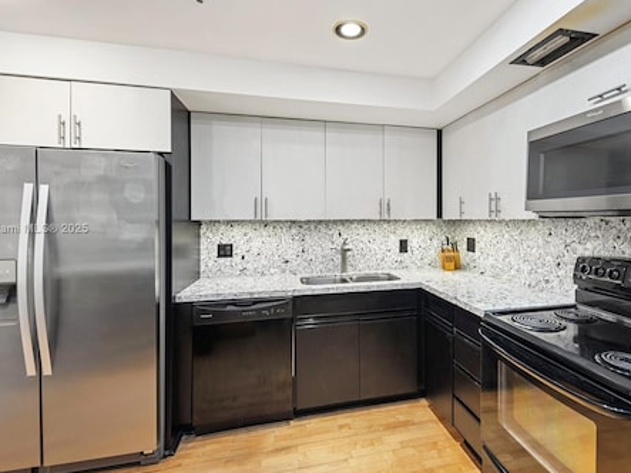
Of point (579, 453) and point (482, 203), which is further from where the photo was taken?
point (482, 203)

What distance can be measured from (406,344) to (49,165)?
2.42 meters

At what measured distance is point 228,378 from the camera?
2513 mm

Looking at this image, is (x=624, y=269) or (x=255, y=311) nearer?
(x=624, y=269)

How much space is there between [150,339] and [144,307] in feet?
0.64

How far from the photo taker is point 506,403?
5.12 ft

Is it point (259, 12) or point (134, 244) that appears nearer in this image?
point (259, 12)

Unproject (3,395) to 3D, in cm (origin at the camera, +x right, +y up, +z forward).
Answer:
(-159, -82, 217)

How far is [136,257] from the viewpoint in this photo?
7.21 feet

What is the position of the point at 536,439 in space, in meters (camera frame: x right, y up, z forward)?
(0.87, -0.80, 1.37)

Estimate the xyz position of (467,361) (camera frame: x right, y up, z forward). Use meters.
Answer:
(0.87, -0.71, 2.01)

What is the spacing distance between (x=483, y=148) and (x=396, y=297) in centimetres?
122

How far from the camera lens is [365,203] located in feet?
9.89

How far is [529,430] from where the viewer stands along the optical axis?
4.62 ft

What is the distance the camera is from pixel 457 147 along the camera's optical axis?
279 centimetres

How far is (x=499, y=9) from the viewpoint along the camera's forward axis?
5.45 ft

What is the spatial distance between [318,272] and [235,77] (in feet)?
5.38

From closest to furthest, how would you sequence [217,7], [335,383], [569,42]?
[569,42] < [217,7] < [335,383]

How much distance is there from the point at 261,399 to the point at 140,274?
113cm

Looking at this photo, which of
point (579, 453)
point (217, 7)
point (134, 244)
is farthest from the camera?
point (134, 244)

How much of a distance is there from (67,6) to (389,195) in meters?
2.26

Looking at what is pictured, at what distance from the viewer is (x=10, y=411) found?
2.17 metres

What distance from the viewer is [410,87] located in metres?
2.54
